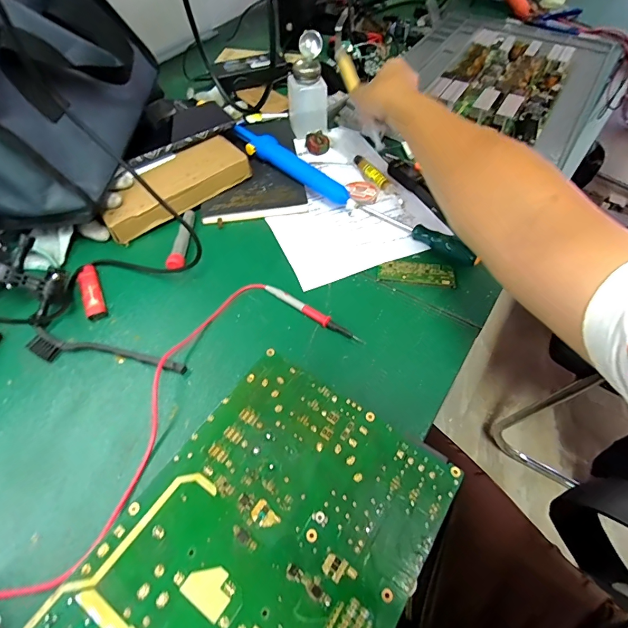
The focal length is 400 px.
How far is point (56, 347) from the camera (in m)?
0.401
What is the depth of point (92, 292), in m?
0.453
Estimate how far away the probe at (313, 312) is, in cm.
44.1
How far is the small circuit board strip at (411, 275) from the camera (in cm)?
47.7
